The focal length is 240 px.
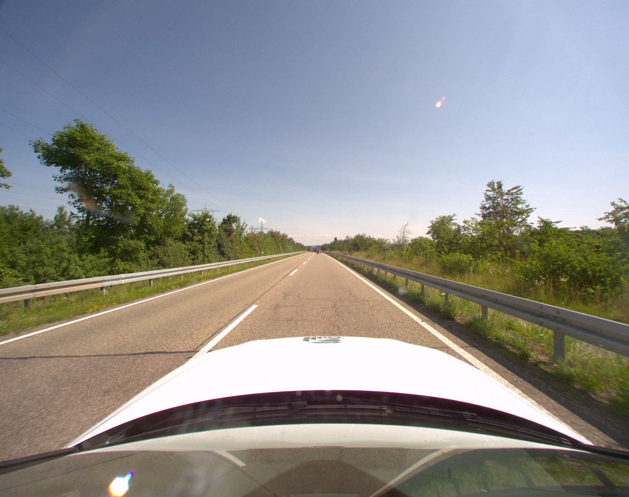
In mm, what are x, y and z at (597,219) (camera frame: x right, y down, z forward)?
(9471, -947, 8012)

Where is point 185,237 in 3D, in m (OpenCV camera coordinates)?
(-11.75, -0.79, 20.74)

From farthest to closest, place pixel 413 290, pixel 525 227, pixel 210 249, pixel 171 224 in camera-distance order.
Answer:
pixel 210 249, pixel 171 224, pixel 525 227, pixel 413 290

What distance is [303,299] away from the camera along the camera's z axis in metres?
7.05

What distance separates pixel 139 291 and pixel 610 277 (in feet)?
47.1

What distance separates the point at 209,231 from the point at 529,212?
2577 cm

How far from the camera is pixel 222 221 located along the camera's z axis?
27.0 metres

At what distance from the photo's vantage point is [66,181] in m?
12.9

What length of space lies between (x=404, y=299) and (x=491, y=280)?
4802 mm

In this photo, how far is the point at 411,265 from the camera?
1699cm

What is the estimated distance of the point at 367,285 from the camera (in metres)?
9.38

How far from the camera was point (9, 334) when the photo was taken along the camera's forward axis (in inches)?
180

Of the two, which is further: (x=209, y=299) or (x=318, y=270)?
(x=318, y=270)

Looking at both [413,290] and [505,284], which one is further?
[505,284]

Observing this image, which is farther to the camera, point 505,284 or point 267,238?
point 267,238

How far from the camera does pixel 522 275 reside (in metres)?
8.45

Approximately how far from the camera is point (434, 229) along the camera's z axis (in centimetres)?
2019

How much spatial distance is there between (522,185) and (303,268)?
17962 millimetres

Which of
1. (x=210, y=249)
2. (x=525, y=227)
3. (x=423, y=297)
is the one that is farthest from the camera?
(x=210, y=249)

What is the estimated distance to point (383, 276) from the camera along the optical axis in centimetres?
1153

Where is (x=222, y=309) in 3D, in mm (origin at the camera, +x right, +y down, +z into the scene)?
(-2550, 1616, 6194)

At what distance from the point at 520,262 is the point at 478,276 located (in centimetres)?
183

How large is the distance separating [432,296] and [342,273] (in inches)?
317
